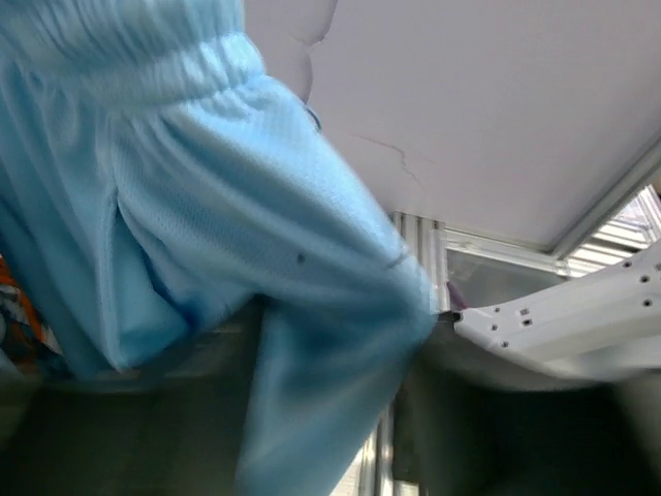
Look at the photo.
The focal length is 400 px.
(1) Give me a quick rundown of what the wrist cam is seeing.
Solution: A light blue garment with a gathered elastic waistband fills much of the left side, in front of a pale wall or panel with some cracks. A white arm-like part with small dark holes comes in from the right, with metal framing and bright slats behind it. The bottom of the view is dark and blurred.
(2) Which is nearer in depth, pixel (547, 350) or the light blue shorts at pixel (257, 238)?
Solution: Closer: the light blue shorts at pixel (257, 238)
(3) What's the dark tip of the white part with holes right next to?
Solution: It's right next to the edge of the light blue fabric.
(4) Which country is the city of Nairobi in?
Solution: Nairobi is in Kenya.
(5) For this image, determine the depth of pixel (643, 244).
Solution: About 0.742 m from the camera.
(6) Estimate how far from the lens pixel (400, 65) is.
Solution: Around 0.492 m.
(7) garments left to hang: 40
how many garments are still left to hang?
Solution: There are 40 garments left to hang.
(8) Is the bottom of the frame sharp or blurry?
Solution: It's blurry, with the dark shapes along the bottom smeared out.
